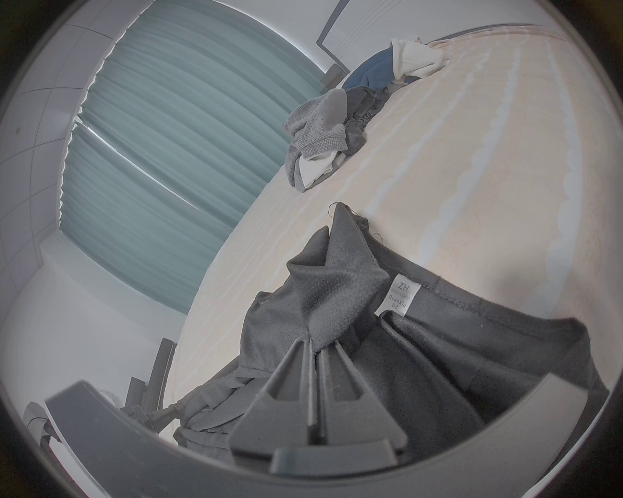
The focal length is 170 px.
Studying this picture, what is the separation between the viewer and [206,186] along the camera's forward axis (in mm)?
1342

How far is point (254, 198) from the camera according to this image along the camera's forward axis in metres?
1.52

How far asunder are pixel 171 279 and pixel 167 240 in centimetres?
56.5

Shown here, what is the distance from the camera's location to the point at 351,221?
12.4 centimetres

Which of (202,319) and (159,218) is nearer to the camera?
(202,319)

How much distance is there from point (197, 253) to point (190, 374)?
1.63m

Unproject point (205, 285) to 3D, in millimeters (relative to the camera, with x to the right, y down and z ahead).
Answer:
(-618, 214, 881)

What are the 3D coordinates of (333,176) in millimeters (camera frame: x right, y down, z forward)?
(40, -129, 281)

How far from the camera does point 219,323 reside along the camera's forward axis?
1.115 feet

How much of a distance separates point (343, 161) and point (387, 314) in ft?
0.92

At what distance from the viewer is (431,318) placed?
7.5 cm

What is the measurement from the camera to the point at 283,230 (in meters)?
0.32

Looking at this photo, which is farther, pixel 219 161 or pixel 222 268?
pixel 219 161

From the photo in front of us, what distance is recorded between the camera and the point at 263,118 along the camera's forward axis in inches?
46.09

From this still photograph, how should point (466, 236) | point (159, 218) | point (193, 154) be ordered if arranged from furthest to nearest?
point (159, 218)
point (193, 154)
point (466, 236)

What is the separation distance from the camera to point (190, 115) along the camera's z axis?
0.98 metres

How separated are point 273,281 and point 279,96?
160.1 centimetres

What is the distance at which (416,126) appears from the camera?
17.0 cm

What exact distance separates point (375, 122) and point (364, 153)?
4.91 inches

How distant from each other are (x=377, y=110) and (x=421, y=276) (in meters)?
0.41

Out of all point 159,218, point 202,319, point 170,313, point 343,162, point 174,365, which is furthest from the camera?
point 170,313

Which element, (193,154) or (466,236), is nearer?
(466,236)

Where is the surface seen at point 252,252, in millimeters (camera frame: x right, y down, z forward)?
(-150, 9, 419)
